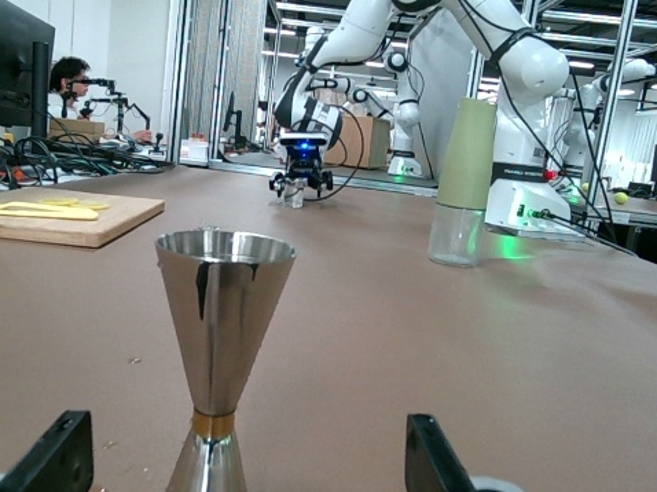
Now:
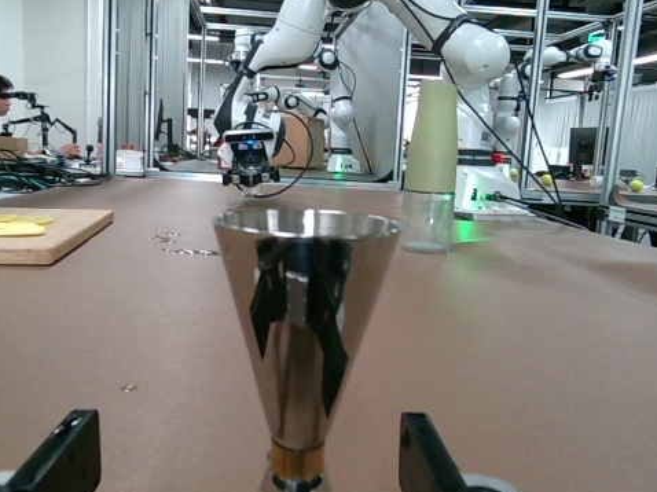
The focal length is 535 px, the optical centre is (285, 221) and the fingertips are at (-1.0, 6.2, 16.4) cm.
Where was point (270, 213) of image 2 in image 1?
[206, 235]
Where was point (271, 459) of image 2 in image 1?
[193, 422]
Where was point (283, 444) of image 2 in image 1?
[201, 410]
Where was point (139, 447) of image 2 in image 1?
[129, 408]
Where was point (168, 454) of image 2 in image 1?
[150, 415]
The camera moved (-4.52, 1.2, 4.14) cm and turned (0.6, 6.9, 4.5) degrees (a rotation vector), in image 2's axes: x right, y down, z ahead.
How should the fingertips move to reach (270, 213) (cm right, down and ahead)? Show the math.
Match in image 1: (206, 235)
Lens distortion: small
With the camera's turn undone = (206, 235) rotated by (-0.6, -6.9, -4.5) degrees = (140, 250)
Shift in x = 140 - 270 = -130 px
Pixels from centre = 140 - 285 = -145 px
Depth = (focal length * move right - pixels from centre * move ahead) / shift = (535 * (-4.52) - (-145) * 4.14) / (-130) = (-2418.2 - (-600.3)) / (-130) = -1817.9 / (-130) = 14.0 cm
Right of the camera = (x - centre x) * depth / focal length = (270 - 285) * 14.0 / 535 = -0.4 cm
Down from the camera = (y - centre y) * depth / focal length = (213 - 221) * 14.0 / 535 = -0.2 cm
From the fingertips = (right, down, depth) - fingertips = (-0.4, -0.2, 14.0) - (-1.0, 6.2, 16.4) = (0.6, -6.4, -2.4) cm
Between the fingers? no
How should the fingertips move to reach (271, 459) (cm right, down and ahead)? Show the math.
Match in image 1: (193, 422)
Lens distortion: small
With the camera's turn undone = (193, 422) rotated by (-0.6, -6.9, -4.5) degrees = (141, 443)
Shift in x = 141 - 271 = -130 px
Pixels from centre = 141 - 285 = -144 px
Depth = (focal length * move right - pixels from centre * move ahead) / shift = (535 * (-4.52) - (-144) * 4.14) / (-130) = (-2418.2 - (-596.16)) / (-130) = -1822.04 / (-130) = 14.0 cm
Right of the camera = (x - centre x) * depth / focal length = (271 - 285) * 14.0 / 535 = -0.4 cm
Down from the camera = (y - centre y) * depth / focal length = (459 - 221) * 14.0 / 535 = 6.2 cm
From the fingertips = (right, down, depth) - fingertips = (-0.4, 6.2, 14.0) - (-1.0, 6.2, 16.4) = (0.6, 0.0, -2.4) cm
Between the fingers? yes
